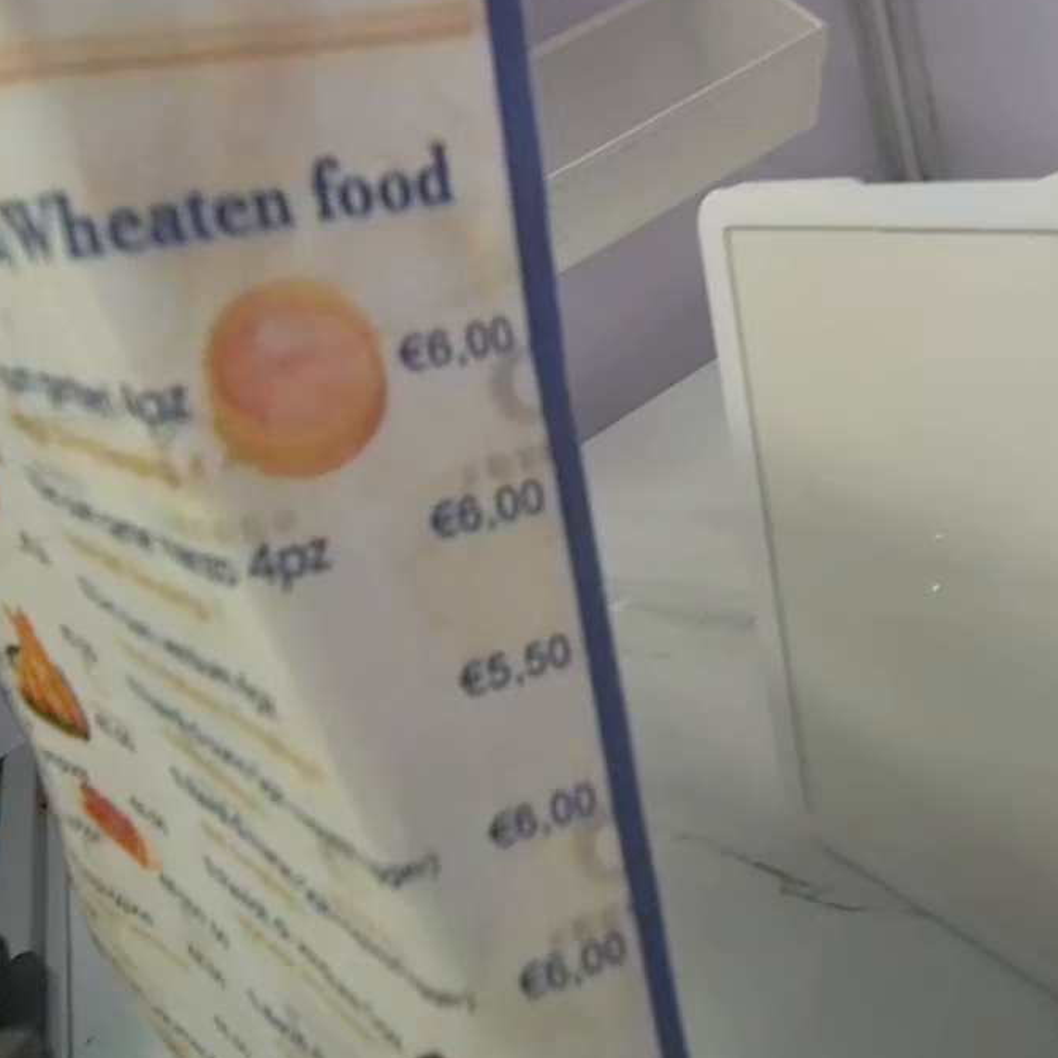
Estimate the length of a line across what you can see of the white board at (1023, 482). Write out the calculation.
Actual size ~ 21.8 cm
Endpoints: (1008, 183), (1050, 984)
Size in pixels = sqrt((1050 - 1008)**2 + (984 - 183)**2) = 802 px
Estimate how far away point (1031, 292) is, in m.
0.241
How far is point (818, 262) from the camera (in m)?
0.294
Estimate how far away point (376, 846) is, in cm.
8.9
